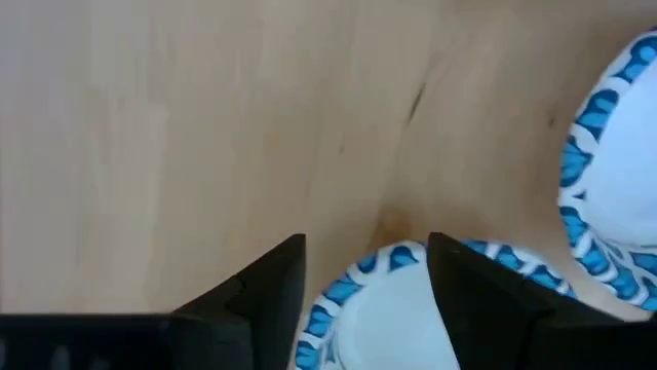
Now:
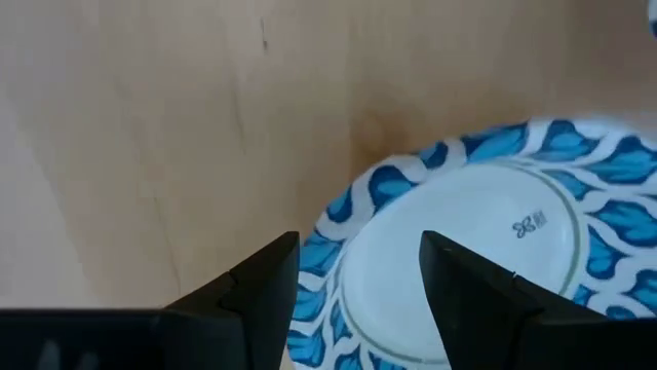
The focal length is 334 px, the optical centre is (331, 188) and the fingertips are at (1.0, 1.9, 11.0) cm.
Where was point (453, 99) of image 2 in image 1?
[446, 214]
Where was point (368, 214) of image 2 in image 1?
[383, 272]
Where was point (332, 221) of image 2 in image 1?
[360, 271]
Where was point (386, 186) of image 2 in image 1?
[399, 258]
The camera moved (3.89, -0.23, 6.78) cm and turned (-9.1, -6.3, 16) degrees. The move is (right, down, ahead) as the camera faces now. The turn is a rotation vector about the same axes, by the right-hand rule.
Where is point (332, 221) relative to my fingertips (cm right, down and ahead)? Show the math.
Same point in image 1: (360, 271)
Lens distortion: small
Without the rotation = (360, 271) rotated by (9.1, 6.3, -16) degrees = (410, 202)
Disparity in x = 410 - 332 = 78 px
Pixels from centre = 410 - 331 = 79 px
Depth = (focal length · move right - pixels from centre · move ahead) / disparity = (334 · 3.89 - 79 · 6.78) / 78 = (1299.26 - 535.62) / 78 = 763.64 / 78 = 9.8 cm
Right of the camera = (x - centre x) · depth / focal length = (332 - 331) · 9.8 / 334 = 0.0 cm
Down from the camera = (y - centre y) · depth / focal length = (221 - 188) · 9.8 / 334 = 1.0 cm
Offset = (right, down, depth) - fingertips = (0.0, 1.0, 9.8) - (1.0, 1.9, 11.0) = (-1.0, -0.9, -1.2) cm
Between the fingers? maybe
